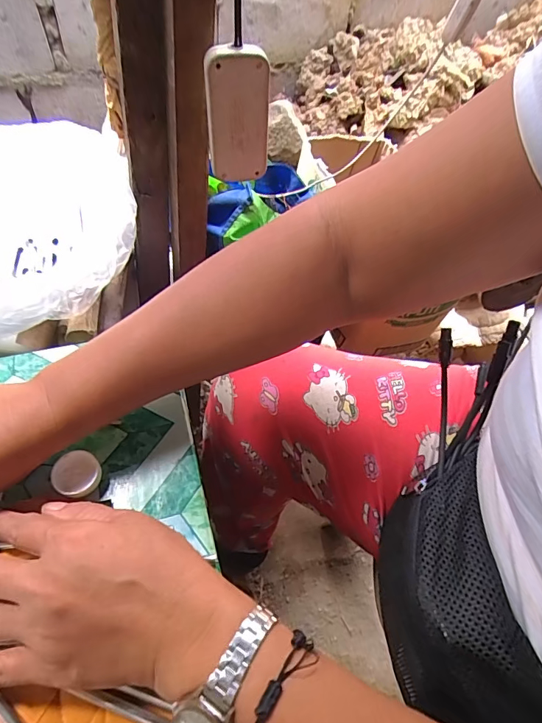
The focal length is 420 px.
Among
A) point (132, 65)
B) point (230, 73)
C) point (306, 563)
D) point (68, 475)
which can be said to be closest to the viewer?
point (68, 475)

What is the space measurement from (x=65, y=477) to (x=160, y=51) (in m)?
0.427

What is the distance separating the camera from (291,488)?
44.3 cm

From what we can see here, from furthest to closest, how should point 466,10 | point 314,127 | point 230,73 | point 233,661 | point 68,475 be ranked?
point 314,127, point 466,10, point 230,73, point 68,475, point 233,661

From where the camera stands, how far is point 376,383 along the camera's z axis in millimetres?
417

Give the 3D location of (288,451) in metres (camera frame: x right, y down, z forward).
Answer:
(0.017, 0.089, 0.418)

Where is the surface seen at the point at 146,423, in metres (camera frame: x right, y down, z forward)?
(-0.097, 0.049, 0.330)

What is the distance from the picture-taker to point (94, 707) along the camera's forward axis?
9.08 inches

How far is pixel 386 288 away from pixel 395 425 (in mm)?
168

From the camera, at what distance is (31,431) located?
0.850ft

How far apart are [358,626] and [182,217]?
75.8cm

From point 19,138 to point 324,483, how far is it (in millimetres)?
576

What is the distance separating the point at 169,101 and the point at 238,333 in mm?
312

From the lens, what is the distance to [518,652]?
247 mm

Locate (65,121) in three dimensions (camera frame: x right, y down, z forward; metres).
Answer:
(-0.261, -0.305, 0.539)

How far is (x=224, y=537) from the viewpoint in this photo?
667 millimetres

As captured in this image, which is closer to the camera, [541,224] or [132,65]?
[541,224]

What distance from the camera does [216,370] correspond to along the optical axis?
29.4cm

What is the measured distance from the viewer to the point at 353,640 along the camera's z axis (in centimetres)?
76.2

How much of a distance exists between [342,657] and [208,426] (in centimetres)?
54.4

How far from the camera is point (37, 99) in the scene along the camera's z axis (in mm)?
1233

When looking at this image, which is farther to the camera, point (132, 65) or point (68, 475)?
point (132, 65)

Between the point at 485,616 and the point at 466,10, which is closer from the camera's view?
the point at 485,616
